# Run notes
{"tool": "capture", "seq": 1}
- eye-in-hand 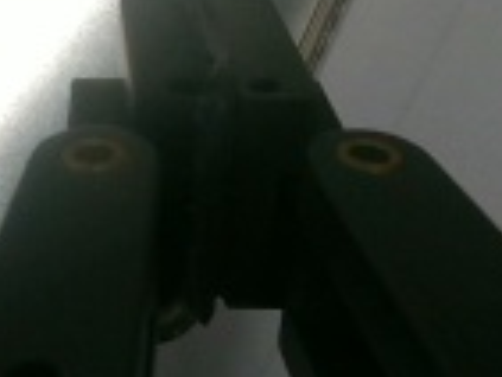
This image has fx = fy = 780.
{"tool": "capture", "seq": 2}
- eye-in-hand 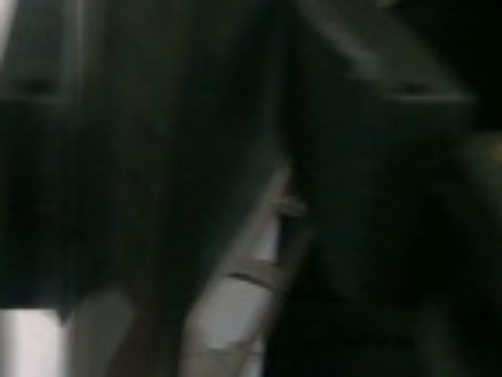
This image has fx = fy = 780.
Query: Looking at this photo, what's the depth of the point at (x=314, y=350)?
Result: 0.209 m
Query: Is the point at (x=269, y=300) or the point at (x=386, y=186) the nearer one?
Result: the point at (x=386, y=186)
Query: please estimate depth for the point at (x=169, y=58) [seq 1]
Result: 0.084 m
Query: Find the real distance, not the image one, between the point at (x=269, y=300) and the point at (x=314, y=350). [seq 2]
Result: 0.017 m
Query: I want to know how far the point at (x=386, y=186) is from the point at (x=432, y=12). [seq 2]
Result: 0.264 m
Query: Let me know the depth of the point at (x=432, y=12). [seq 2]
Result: 0.328 m
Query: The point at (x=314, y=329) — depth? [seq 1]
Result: 0.076 m
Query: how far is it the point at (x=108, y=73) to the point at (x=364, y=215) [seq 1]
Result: 0.055 m
